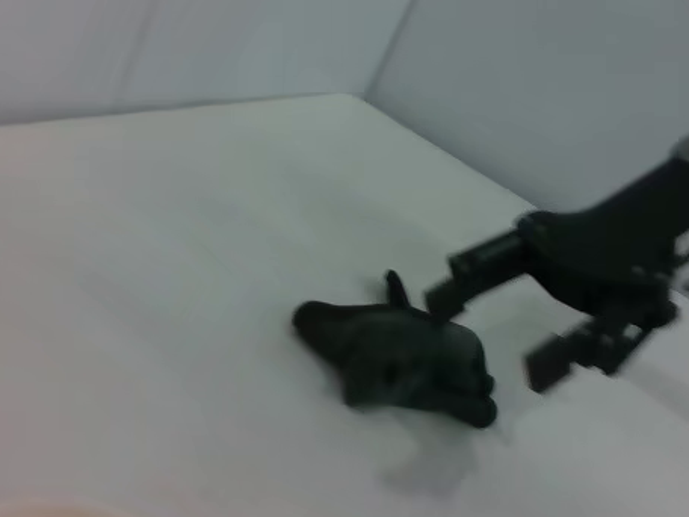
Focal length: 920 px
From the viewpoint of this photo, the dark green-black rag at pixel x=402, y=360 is 18.4 in away.
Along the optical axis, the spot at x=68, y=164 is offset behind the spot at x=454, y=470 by 3.7 in.
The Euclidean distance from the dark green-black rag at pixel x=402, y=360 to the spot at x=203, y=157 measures 9.7 in.
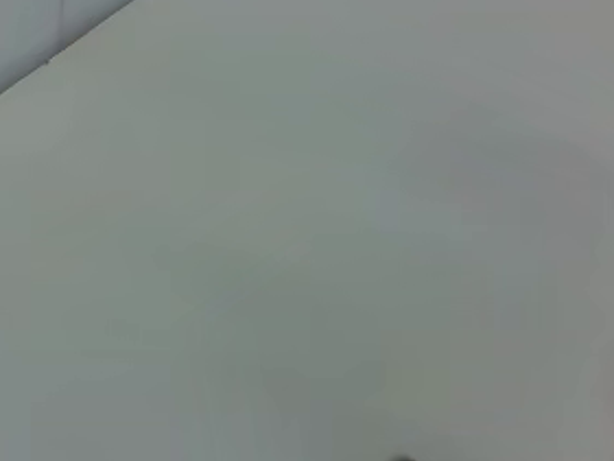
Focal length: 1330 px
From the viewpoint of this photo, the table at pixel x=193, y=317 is 19.3 in away.
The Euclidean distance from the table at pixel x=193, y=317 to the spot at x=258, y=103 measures 6.1 in.
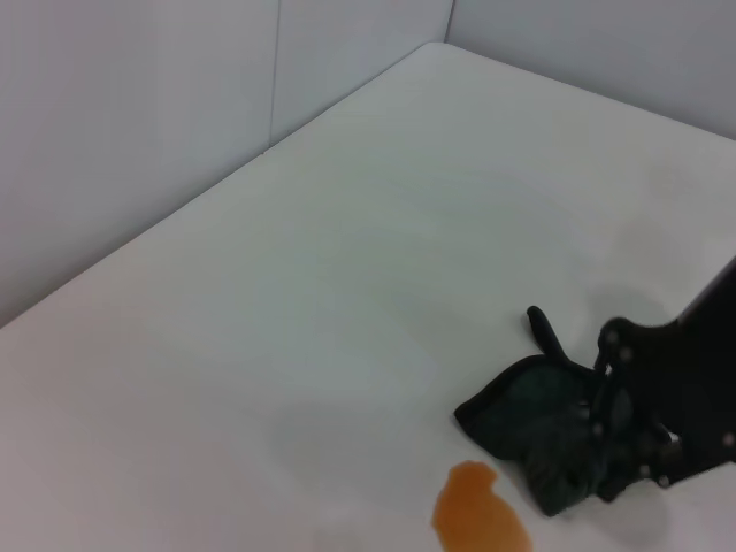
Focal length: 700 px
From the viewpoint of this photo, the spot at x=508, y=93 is 31.6 in away.
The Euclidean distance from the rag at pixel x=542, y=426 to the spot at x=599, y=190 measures 13.1 in.
